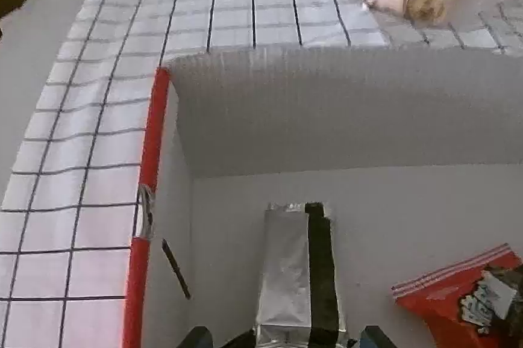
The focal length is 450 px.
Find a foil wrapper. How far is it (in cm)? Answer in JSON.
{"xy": [299, 321], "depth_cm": 22.2}
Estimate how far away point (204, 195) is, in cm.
32.5
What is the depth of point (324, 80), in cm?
27.0
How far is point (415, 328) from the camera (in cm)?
27.2
